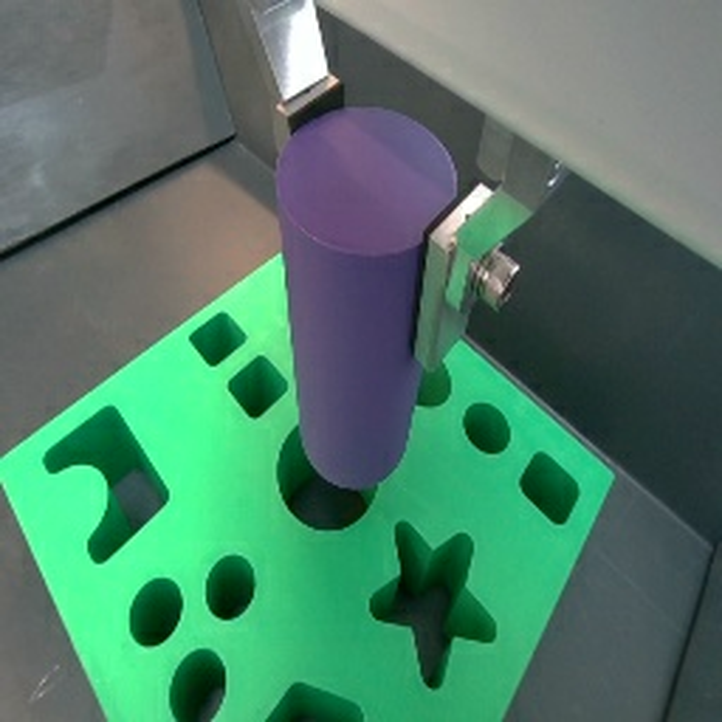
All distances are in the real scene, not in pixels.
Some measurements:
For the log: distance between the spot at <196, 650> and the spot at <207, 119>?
40.5 cm.
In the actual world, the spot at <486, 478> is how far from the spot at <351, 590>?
8.5 cm.
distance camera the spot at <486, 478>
23.2 cm.
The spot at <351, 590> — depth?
19.8 cm.
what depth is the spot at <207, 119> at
46.0 cm.
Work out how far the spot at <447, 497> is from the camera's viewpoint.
22.4 cm.
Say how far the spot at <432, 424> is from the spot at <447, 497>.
3.4 cm.
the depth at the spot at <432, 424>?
24.6 cm.
